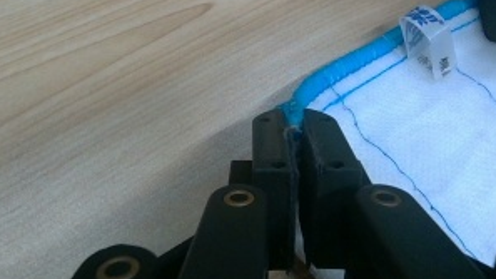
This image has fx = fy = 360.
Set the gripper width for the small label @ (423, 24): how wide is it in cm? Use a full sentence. A grasp on the small label @ (423, 24) requires a jaw opening of about 1.4 cm.
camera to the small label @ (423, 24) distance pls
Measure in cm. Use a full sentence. In camera coordinates, the small label @ (423, 24) has a depth of 10.2 cm.
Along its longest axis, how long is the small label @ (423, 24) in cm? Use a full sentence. The length of the small label @ (423, 24) is about 2.2 cm.
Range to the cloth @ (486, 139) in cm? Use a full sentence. The cloth @ (486, 139) appears at a camera distance of 10.2 cm.
